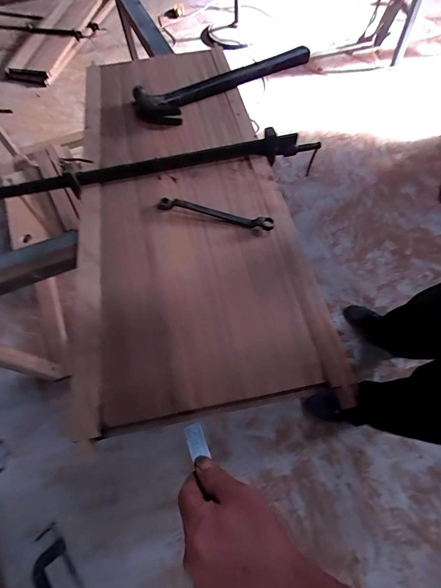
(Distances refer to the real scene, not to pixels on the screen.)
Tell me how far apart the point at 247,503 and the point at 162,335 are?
229mm

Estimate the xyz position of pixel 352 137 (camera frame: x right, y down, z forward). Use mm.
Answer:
(719, -851, 1556)

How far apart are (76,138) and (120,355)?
1.377 metres

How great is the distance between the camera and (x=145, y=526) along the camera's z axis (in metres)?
0.898

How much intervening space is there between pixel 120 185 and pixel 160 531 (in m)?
1.009

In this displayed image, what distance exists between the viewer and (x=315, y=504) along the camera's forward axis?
93.3 centimetres

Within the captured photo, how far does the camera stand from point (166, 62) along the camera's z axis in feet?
2.282

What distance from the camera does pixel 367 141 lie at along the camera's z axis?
155.1 centimetres

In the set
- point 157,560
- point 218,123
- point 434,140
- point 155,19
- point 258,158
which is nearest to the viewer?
point 258,158

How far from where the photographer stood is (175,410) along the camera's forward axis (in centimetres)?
34.2

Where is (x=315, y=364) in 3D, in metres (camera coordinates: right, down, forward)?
(0.120, 0.090, 0.364)

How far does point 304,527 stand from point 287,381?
0.861 m

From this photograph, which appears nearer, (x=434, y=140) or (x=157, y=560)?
(x=157, y=560)

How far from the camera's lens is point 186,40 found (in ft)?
6.584

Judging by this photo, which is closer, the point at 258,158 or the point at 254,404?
the point at 254,404

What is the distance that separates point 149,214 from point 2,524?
107.7 centimetres

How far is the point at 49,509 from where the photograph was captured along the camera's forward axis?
924 mm

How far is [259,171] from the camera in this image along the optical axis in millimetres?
516

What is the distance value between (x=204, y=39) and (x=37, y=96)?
47.20 inches

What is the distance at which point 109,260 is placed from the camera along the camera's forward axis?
1.428ft

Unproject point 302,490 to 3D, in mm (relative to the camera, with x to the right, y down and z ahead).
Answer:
(272, 655, 955)

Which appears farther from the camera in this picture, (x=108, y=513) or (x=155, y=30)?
(x=108, y=513)

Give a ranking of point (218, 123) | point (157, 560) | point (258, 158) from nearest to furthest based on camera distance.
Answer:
1. point (258, 158)
2. point (218, 123)
3. point (157, 560)
